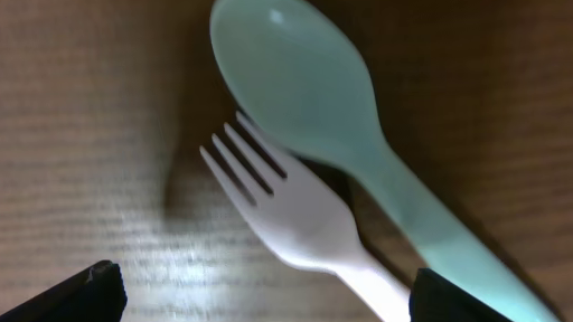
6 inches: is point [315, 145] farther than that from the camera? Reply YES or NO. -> NO
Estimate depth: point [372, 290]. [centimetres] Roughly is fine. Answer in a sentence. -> In camera coordinates, point [372, 290] has a depth of 12 centimetres.
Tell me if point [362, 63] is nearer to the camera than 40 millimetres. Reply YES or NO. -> NO
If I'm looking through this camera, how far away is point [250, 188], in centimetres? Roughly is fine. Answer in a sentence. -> From the viewpoint of this photo, point [250, 188] is 11 centimetres away.
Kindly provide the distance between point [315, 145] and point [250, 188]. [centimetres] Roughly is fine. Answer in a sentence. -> The distance from point [315, 145] to point [250, 188] is 2 centimetres.
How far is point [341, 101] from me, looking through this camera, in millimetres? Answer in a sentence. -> The camera sees point [341, 101] at a depth of 104 millimetres.
